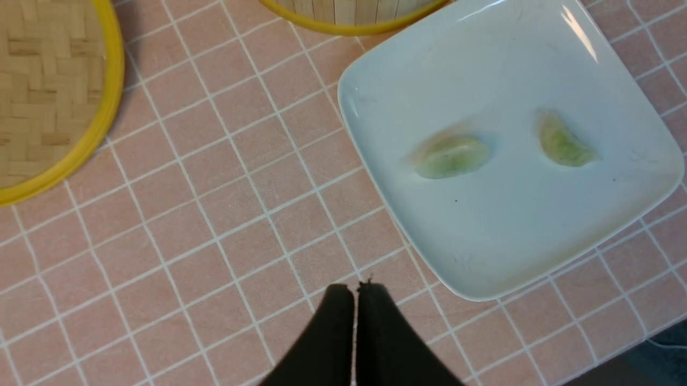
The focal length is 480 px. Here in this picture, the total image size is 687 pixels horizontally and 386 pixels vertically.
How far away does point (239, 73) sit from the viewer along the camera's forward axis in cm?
43.5

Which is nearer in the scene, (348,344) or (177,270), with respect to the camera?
(348,344)

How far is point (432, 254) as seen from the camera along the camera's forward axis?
0.406 meters

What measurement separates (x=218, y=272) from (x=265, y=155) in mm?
108

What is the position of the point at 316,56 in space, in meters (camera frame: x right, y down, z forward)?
(-0.026, -0.129, 0.438)

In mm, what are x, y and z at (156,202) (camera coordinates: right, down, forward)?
(-162, 3, 417)

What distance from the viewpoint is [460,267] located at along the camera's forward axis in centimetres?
40.7

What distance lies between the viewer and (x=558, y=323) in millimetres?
408

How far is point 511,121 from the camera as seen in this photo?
427 mm

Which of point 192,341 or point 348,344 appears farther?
point 192,341

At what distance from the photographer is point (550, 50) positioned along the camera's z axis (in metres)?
0.437

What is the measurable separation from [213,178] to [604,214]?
0.337 m

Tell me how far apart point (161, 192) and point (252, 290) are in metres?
0.116

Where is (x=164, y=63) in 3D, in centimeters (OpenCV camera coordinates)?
(-16.2, -12.1, 43.6)

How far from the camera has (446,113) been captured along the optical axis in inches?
16.83

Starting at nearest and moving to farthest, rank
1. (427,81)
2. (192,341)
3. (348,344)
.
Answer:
(348,344), (192,341), (427,81)

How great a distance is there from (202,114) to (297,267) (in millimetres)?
159

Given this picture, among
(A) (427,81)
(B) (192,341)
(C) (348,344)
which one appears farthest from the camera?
(A) (427,81)

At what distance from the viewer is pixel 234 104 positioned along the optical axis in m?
0.430

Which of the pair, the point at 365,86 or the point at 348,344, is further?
the point at 365,86

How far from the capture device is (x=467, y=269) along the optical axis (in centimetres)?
40.8

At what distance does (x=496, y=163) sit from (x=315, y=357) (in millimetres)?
372

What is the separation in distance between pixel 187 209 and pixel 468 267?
0.799ft
